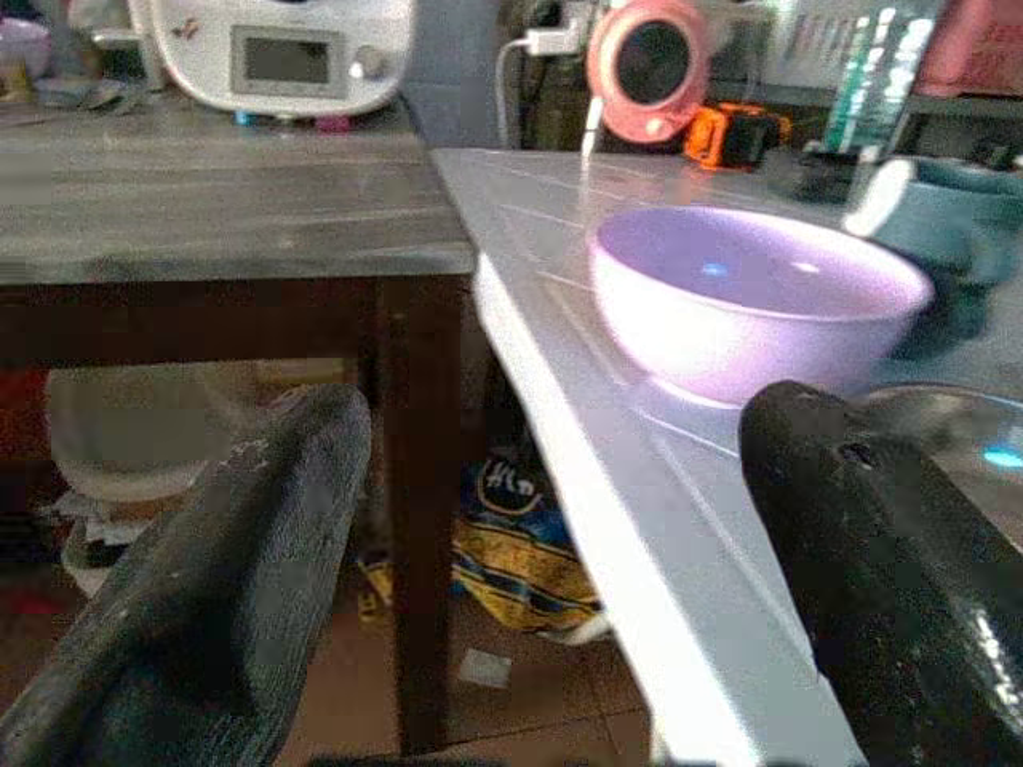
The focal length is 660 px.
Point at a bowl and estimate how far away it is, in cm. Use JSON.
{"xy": [833, 288], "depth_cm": 31.0}
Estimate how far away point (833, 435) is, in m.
0.077
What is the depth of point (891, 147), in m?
0.778
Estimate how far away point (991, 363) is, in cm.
35.0
